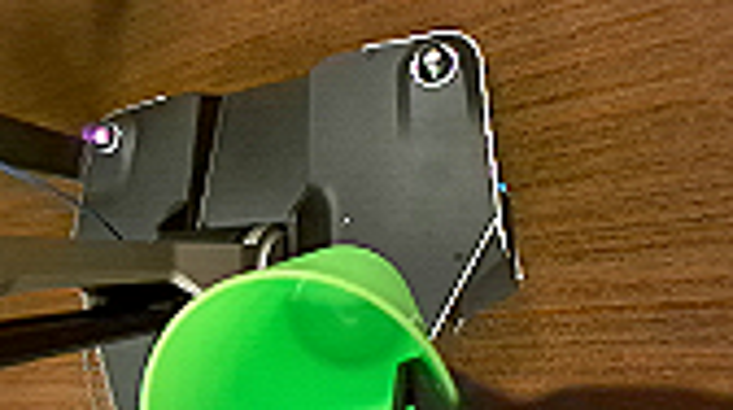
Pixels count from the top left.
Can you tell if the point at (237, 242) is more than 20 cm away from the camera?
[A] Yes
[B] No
[A]
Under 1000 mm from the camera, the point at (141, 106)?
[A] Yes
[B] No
[A]
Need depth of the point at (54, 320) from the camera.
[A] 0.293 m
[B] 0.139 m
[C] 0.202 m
[A]
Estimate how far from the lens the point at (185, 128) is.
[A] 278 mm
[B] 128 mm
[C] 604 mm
[C]
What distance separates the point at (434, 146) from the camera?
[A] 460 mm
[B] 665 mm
[A]
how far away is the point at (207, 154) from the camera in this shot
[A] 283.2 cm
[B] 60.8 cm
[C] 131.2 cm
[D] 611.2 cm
[B]
